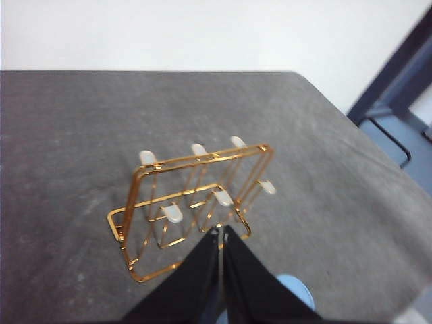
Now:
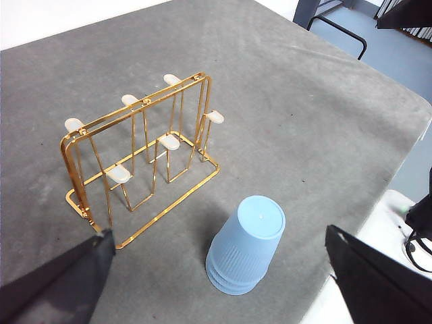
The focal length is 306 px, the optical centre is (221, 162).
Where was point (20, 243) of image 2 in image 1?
[56, 244]
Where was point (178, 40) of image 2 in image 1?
[243, 105]
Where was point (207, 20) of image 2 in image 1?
[273, 96]
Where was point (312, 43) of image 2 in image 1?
[362, 143]
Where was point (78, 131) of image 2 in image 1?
[153, 165]
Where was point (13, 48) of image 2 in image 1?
[105, 72]
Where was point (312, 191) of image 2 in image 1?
[335, 287]
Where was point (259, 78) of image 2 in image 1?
[307, 160]
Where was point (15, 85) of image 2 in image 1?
[98, 103]
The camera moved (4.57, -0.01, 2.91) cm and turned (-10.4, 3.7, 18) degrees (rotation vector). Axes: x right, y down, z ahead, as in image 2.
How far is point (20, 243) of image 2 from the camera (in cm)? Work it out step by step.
Same point in image 1: (56, 244)
Lens distortion: small
Without the rotation = (56, 244) rotated by (10.4, -3.7, -18) degrees = (63, 238)
Disparity in x = 63 - 20 = 43 px
Pixels from centre = 63 - 221 = -158 px
Depth = (focal length × move right - pixels from centre × move ahead) / disparity = (306 × 4.57 - (-158) × 2.91) / 43 = (1398.42 - (-459.78)) / 43 = 1858.2 / 43 = 43.2 cm
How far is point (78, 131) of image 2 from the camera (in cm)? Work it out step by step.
Same point in image 1: (153, 165)
Lens distortion: small
Without the rotation = (153, 165) rotated by (10.4, -3.7, -18) degrees = (127, 134)
Disparity in x = 127 - 78 = 49 px
Pixels from centre = 127 - 221 = -94 px
Depth = (focal length × move right - pixels from centre × move ahead) / disparity = (306 × 4.57 - (-94) × 2.91) / 49 = (1398.42 - (-273.54)) / 49 = 1671.96 / 49 = 34.1 cm
